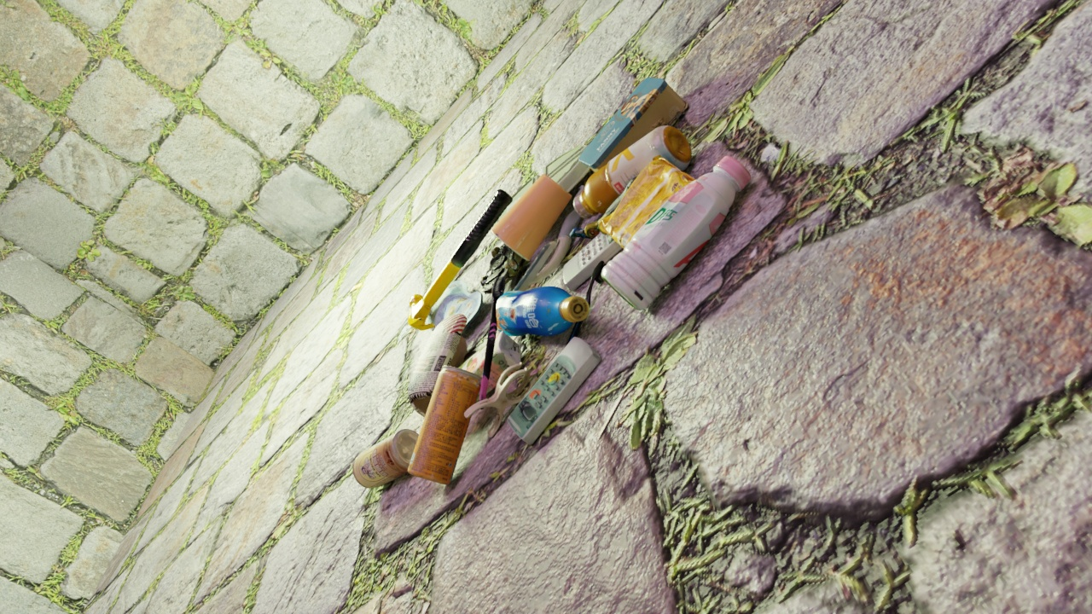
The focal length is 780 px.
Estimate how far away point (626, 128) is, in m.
1.169
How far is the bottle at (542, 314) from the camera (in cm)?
102.0
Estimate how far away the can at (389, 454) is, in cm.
113.9
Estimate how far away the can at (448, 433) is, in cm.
101.6
